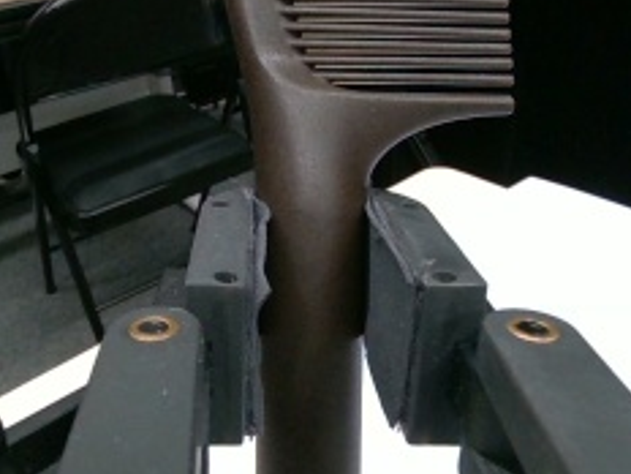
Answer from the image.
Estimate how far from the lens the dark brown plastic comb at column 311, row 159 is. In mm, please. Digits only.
98
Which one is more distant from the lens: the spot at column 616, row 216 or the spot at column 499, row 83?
spot at column 616, row 216
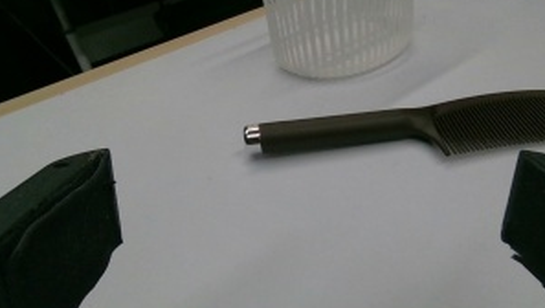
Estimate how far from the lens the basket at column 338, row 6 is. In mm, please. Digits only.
283
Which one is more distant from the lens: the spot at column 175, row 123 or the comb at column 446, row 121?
spot at column 175, row 123
